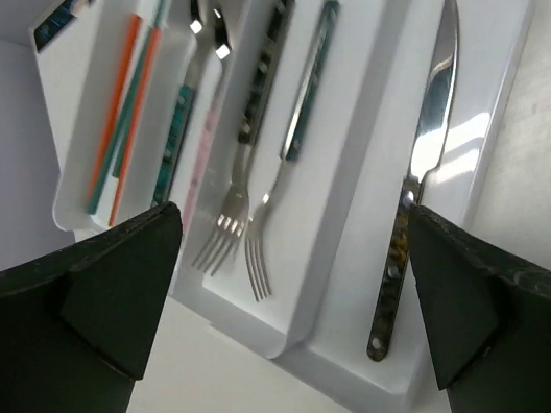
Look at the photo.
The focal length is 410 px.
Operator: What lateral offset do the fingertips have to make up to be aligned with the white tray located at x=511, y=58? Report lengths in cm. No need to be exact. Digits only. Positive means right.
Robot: 12
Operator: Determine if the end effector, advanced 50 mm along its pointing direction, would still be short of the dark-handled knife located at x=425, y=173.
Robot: Yes.
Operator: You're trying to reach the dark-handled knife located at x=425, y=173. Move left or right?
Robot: right
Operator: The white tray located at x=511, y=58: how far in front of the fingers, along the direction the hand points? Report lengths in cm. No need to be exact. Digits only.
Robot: 11
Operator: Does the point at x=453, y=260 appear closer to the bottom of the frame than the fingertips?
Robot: Yes.
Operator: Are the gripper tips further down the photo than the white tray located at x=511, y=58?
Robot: Yes.
